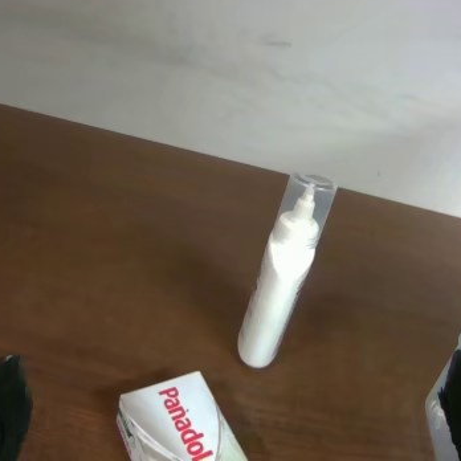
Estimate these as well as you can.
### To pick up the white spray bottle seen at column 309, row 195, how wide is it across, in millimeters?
Around 28 mm, I'd say.

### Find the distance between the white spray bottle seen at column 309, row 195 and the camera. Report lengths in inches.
Roughly 10.1 in from the viewpoint.

